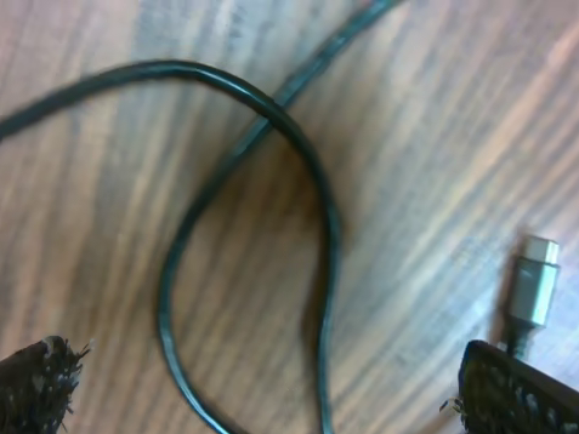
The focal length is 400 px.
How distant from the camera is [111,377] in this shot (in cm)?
14.3

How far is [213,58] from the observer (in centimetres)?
11.5

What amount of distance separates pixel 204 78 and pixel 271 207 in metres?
0.045

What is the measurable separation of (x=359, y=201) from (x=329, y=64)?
4.3 cm

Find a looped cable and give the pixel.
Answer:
(165,72)

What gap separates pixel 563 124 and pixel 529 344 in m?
0.078

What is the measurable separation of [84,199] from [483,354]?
121mm

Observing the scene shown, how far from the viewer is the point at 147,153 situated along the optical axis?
0.122 meters

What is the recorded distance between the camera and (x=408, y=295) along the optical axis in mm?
139

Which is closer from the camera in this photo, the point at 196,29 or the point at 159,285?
the point at 196,29

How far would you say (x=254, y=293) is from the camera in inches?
5.36

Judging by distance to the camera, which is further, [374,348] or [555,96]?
[374,348]

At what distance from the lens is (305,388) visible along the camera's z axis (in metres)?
0.147

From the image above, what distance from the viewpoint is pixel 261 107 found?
0.118 metres

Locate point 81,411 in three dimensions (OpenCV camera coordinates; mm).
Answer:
(-80, 75, 147)

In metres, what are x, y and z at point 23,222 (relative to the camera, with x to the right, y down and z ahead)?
(-0.089, 0.002, 0.126)

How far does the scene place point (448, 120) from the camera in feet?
0.405
